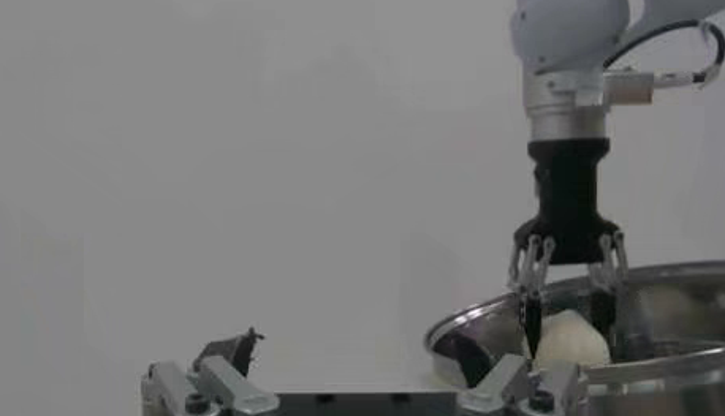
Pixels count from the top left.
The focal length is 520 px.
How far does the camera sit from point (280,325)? ~67.9 cm
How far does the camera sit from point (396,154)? ~71.3 cm
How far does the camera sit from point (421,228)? ~71.8 cm
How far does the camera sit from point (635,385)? ~28.4 cm
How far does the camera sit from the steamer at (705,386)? ~27.8 cm
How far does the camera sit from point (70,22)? ~63.2 cm
